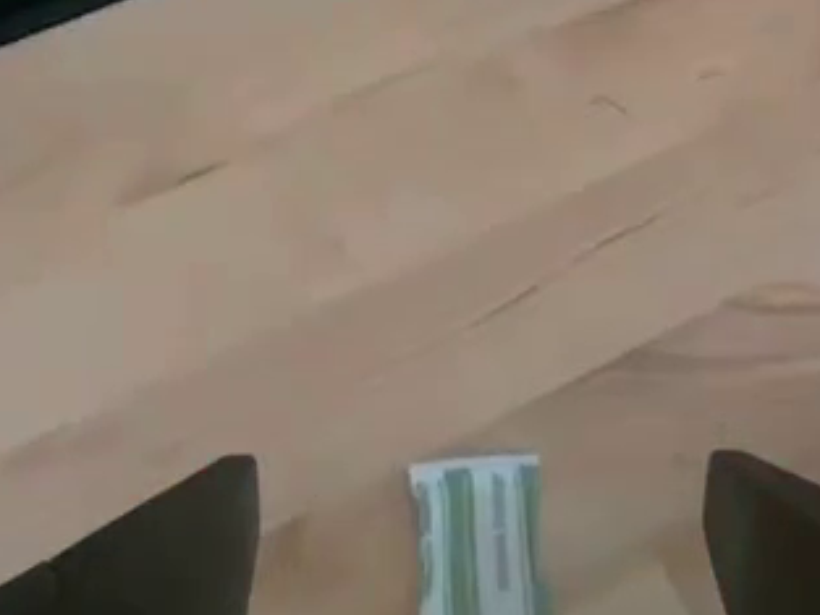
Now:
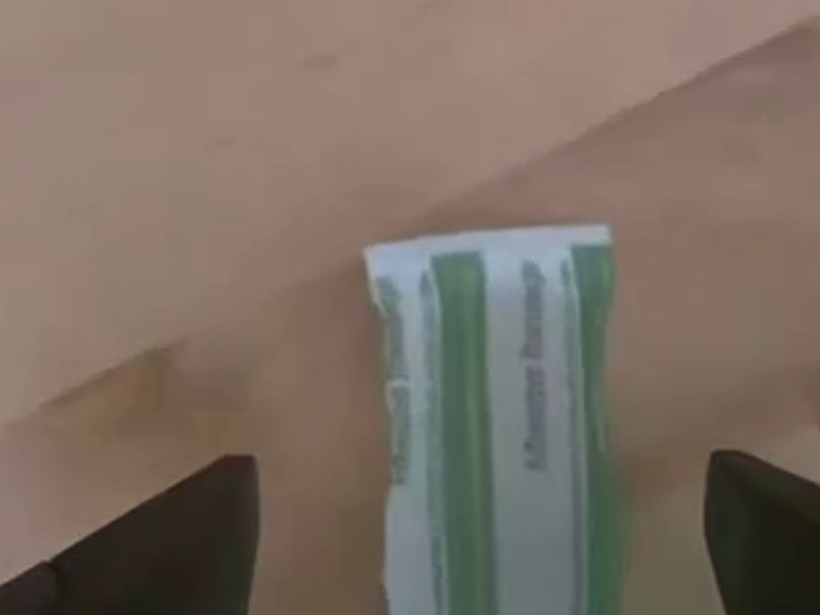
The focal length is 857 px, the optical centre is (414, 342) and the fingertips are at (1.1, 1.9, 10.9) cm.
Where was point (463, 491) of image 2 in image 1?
[462, 604]
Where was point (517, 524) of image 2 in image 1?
out of view
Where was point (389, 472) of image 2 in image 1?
[421, 589]
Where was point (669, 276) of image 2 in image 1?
[572, 483]
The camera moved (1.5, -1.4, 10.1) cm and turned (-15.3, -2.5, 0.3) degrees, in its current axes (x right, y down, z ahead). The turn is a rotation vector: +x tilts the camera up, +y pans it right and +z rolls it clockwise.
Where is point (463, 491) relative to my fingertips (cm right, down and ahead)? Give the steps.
In image 1: (462, 604)
Lens distortion: small
Corrected for the turn = (462, 604) rotated by (15.3, 2.5, -0.3) degrees = (498, 368)
Shift in y = 368 − 491 = -123 px
Pixels from centre = 368 − 342 = 26 px
Depth = (focal length × move down − pixels from centre × move ahead) ÷ shift = (857 × (-1.4) − 26 × 10.1) ÷ (-123) = (-1199.8 − 262.6) ÷ (-123) = -1462.4 ÷ (-123) = 11.9 cm
Right of the camera = (x − centre x) × depth ÷ focal length = (463 − 414) × 11.9 ÷ 857 = 0.7 cm
Down from the camera = (y − centre y) × depth ÷ focal length = (491 − 342) × 11.9 ÷ 857 = 2.1 cm
From the fingertips = (right, down, depth) − fingertips = (0.7, 2.1, 11.9) − (1.1, 1.9, 10.9) = (-0.4, 0.2, 1.0) cm
Between the fingers? maybe
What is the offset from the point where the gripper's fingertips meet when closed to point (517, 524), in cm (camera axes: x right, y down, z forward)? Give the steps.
In image 1: out of view, so can't triangulate
Depth ≈ 12.2 cm
Right of the camera = (x − centre x) × depth ÷ focal length = (517 − 414) × 12.2 ÷ 857 = 1.5 cm
Down from the camera = (y − centre y) × depth ÷ focal length = (524 − 342) × 12.2 ÷ 857 = 2.6 cm
From the fingertips = (right, down, depth) − fingertips = (1.5, 2.6, 12.2) − (1.1, 1.9, 10.9) = (0.4, 0.7, 1.3) cm
Between the fingers? maybe
